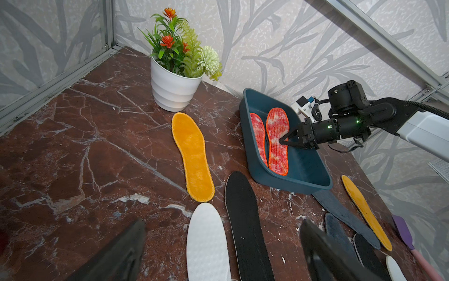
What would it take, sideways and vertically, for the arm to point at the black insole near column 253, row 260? Right 0.053m / down 0.219m.
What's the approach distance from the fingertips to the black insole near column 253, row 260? Roughly 0.098m.
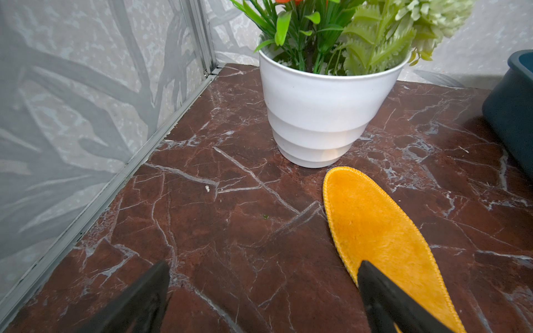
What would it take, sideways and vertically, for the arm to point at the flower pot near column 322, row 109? Right 0.045m / up 0.059m.
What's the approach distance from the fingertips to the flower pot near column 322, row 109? Roughly 0.086m.
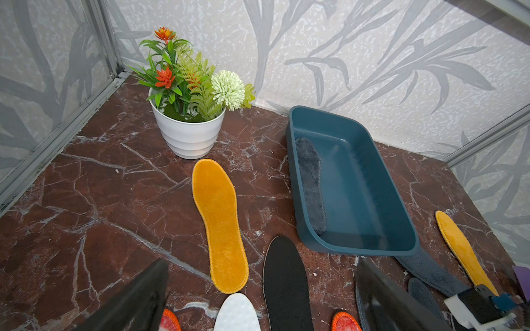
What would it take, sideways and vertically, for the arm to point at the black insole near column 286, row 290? Right 0.036m / down 0.220m.
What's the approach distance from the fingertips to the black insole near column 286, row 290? Roughly 0.121m.
